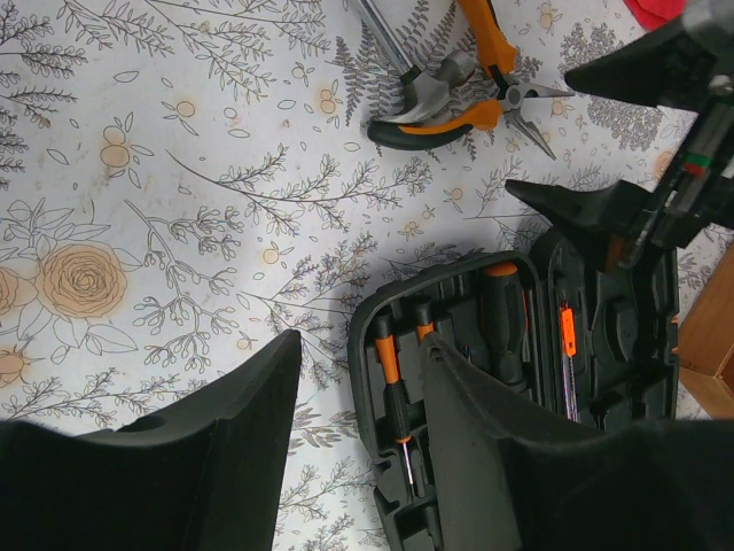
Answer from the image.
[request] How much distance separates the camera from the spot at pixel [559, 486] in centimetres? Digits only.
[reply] 5.1
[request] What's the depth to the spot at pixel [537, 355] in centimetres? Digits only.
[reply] 32.6
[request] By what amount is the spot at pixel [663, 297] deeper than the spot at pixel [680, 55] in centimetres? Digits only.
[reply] 18.5
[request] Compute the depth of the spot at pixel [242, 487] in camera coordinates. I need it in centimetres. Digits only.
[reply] 8.2
